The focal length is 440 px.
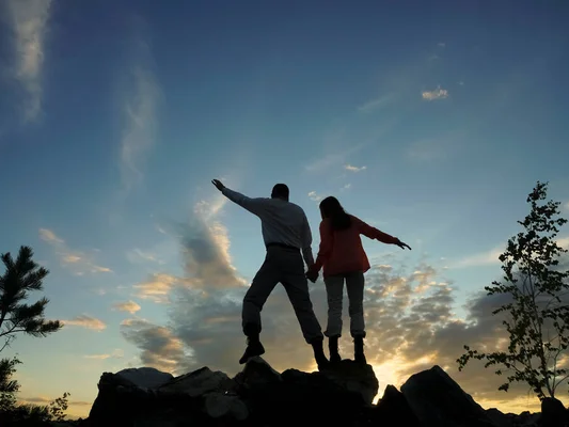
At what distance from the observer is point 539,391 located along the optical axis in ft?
33.8

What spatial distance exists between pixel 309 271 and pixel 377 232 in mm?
1500

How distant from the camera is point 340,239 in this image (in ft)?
25.2

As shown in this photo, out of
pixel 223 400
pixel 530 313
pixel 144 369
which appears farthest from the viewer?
pixel 530 313

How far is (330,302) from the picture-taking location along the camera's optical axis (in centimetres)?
745

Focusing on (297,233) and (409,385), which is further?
(297,233)

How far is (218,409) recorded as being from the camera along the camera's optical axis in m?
5.38

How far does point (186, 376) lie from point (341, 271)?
9.78 ft

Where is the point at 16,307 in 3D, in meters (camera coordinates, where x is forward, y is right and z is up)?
(19.10, -11.67, -4.13)

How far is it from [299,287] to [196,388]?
7.03 ft

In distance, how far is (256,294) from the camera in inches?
274

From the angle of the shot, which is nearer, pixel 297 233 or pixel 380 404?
pixel 380 404

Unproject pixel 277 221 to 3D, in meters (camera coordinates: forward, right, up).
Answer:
(7.26, -0.12, -0.14)

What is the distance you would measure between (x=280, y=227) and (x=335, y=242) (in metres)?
1.11

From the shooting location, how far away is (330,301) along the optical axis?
7.46 m

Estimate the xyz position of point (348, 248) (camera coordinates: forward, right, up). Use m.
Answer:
(7.60, 1.10, -0.60)

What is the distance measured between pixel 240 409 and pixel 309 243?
2978 millimetres

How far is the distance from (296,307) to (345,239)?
4.94 feet

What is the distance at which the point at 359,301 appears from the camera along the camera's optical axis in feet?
24.6

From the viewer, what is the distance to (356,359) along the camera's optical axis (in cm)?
712

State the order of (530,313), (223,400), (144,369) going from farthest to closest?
(530,313) → (144,369) → (223,400)

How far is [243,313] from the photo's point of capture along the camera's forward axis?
6.87m

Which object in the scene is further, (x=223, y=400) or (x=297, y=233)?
(x=297, y=233)
